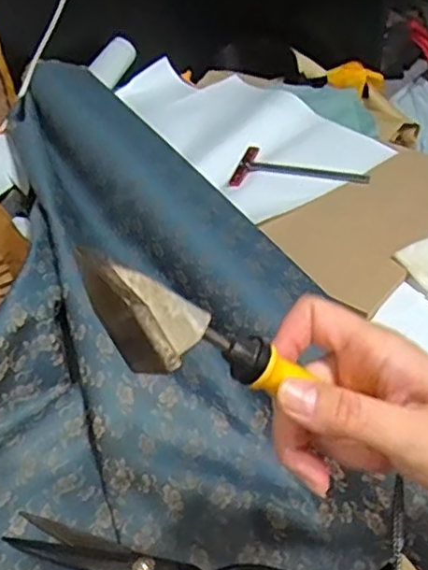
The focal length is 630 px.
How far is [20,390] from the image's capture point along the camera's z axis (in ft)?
1.865

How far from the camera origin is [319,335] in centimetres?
28.4

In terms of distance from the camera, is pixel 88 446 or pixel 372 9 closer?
pixel 88 446

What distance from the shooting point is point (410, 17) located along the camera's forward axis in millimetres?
1347

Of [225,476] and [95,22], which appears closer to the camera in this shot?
[225,476]

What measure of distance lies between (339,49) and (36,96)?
640 millimetres

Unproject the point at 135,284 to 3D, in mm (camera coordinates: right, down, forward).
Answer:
(-29, 0, 238)

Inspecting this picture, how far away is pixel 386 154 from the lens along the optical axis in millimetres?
836

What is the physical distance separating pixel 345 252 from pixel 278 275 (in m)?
0.105

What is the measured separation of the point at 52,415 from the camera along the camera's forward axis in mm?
546

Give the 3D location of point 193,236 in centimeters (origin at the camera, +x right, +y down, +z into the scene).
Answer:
(-2.0, -4.7, 62.9)

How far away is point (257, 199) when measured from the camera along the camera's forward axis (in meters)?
0.787

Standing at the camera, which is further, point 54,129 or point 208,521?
point 54,129

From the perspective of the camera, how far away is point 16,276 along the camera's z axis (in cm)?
57.2

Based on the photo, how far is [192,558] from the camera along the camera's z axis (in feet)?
1.520

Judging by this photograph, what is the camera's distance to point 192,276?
612 millimetres

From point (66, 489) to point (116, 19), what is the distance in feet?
4.183

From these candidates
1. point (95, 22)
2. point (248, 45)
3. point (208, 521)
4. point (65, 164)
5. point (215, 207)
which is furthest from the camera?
point (95, 22)

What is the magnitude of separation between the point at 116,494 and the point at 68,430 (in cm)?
8.0

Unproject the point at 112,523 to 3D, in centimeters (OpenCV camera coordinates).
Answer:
(-8.0, 18.8, 48.4)

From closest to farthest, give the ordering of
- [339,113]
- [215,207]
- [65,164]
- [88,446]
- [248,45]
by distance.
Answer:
[88,446] → [215,207] → [65,164] → [339,113] → [248,45]

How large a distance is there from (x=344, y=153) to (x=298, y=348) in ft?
2.171

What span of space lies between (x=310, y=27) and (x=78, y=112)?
0.614 metres
